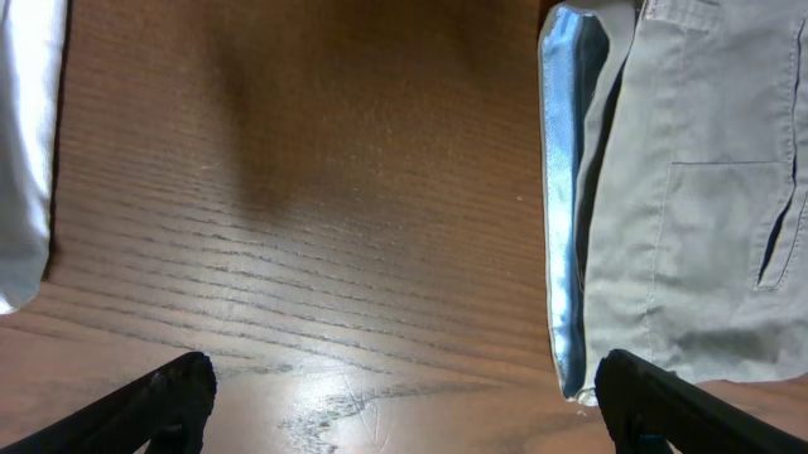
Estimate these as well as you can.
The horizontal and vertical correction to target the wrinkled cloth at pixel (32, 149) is 13.5 cm to the left and 3.3 cm up.
